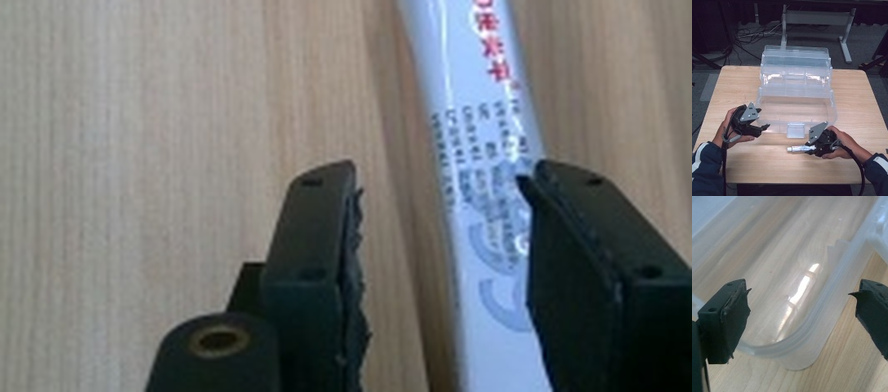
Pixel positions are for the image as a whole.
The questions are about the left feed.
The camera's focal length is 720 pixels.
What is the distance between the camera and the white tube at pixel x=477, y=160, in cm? It's 13.2 cm away.
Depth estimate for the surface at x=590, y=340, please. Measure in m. 0.078 m.
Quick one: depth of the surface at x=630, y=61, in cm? Estimated at 15.3 cm.
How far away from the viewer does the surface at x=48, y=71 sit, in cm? 15.2 cm from the camera.
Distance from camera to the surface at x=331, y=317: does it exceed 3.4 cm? Yes.
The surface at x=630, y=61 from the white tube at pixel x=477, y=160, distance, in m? Roughly 0.049 m in a straight line.
